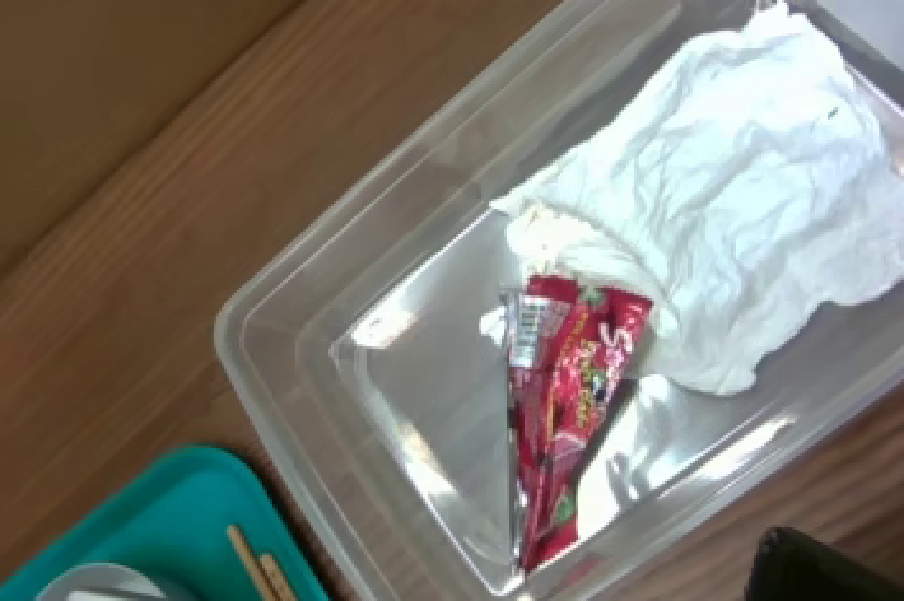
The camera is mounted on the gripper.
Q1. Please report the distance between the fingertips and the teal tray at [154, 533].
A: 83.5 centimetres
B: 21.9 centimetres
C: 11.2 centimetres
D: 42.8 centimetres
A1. D: 42.8 centimetres

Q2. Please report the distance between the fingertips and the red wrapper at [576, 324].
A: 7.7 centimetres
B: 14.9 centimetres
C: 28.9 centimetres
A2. C: 28.9 centimetres

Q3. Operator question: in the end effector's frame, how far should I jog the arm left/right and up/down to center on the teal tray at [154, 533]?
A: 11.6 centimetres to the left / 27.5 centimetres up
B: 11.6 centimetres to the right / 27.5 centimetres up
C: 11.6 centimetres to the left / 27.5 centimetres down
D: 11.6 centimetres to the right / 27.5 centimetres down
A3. C: 11.6 centimetres to the left / 27.5 centimetres down

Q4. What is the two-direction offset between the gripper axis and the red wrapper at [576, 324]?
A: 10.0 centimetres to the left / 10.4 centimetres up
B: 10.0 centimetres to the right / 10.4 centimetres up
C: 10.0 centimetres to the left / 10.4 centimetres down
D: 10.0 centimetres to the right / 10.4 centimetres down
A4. D: 10.0 centimetres to the right / 10.4 centimetres down

